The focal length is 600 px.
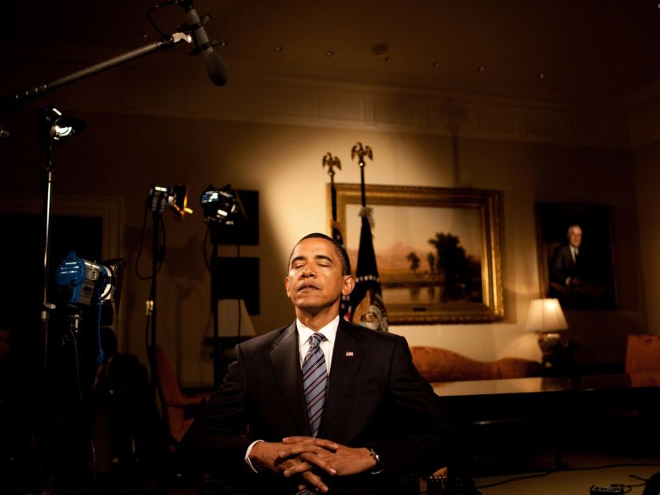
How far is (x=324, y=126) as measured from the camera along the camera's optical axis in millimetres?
6219

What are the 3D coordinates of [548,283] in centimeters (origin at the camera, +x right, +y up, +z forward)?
(236, -39, 659)

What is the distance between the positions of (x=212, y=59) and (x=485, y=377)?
176 inches

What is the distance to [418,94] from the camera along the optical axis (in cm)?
654

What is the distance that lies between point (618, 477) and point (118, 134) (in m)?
4.96

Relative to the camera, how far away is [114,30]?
5.29 meters

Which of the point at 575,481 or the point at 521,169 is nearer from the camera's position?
the point at 575,481

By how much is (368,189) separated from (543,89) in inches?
95.2

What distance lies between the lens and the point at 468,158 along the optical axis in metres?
6.61

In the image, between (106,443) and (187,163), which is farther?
(187,163)

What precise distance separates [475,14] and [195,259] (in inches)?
130

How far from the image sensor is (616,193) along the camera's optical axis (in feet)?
23.4

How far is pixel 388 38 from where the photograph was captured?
5.59m

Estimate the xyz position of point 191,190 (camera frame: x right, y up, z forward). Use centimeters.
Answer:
(-131, 54, 571)

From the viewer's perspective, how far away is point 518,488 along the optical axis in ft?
13.1

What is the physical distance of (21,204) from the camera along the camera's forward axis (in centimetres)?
527

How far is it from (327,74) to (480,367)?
333cm

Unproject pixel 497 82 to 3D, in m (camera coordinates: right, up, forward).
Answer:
(1.81, 1.79, 6.59)

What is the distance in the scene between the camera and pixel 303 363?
67.3 inches

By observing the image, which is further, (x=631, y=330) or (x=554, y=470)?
(x=631, y=330)

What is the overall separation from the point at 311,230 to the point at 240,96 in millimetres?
1510

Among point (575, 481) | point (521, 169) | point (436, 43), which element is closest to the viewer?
point (575, 481)

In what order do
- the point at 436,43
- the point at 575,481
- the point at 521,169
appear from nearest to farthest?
the point at 575,481
the point at 436,43
the point at 521,169
